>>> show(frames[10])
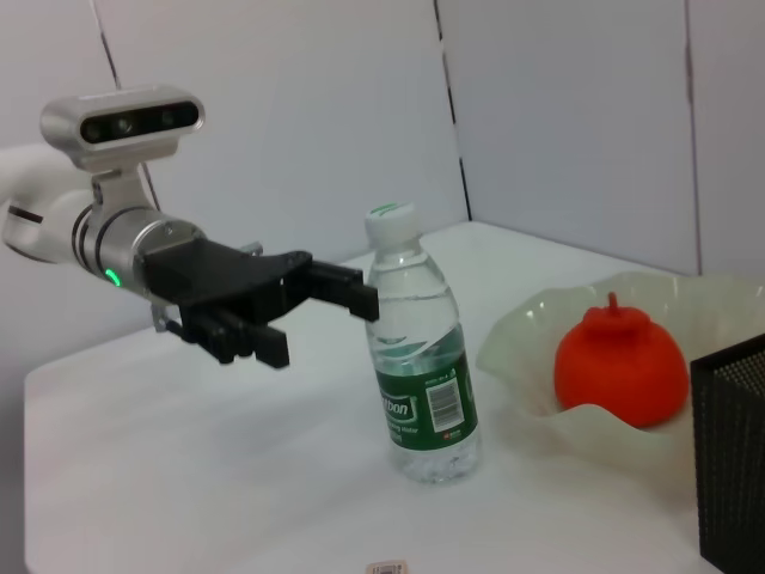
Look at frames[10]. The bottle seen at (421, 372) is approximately 6 cm in width.
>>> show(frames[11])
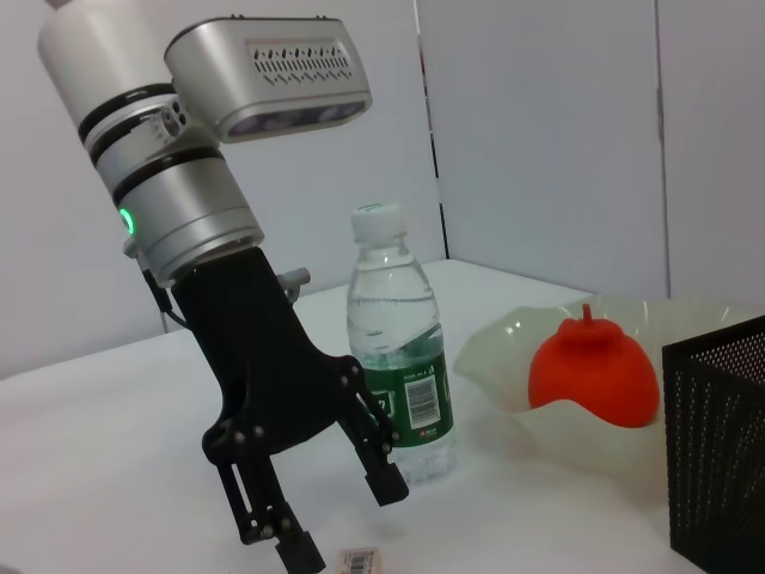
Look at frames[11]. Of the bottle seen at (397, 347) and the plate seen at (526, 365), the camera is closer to the bottle.
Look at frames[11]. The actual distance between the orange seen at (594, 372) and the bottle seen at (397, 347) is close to 14 cm.
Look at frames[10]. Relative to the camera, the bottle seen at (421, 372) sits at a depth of 43 cm.
